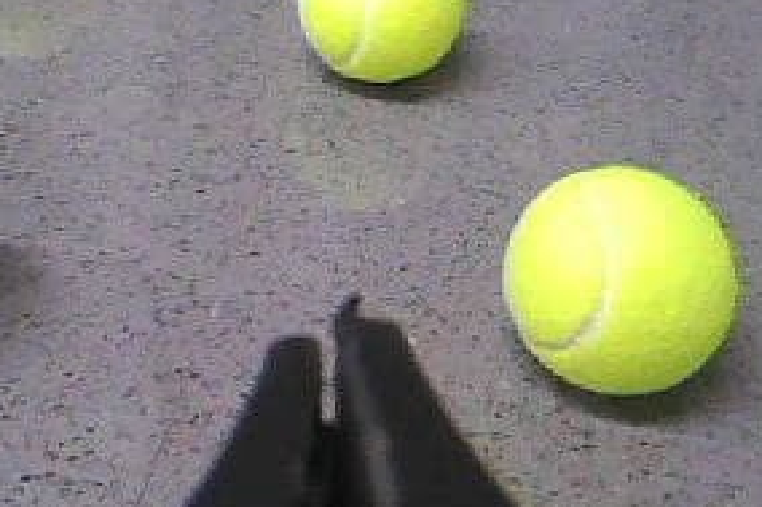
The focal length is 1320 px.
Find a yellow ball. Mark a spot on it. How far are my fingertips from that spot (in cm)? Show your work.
Where the fingertips would meet: pixel (347, 428), depth ≈ 11.7 cm
Yellow ball: pixel (618, 277), depth ≈ 36.8 cm
Ahead = object depth - fingertip depth = 36.8 - 11.7 = 25.1 cm
Right of the fingertips ≈ 8.2 cm
Down from the fingertips ≈ 2.7 cm
Straight-line distance = sqrt(ahead^2 + right^2 + down^2) = sqrt(25.1^2 + 8.2^2 + 2.7^2) = 26.5 cm
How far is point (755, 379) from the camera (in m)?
0.412
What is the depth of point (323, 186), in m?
0.482
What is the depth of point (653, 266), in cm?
36.9
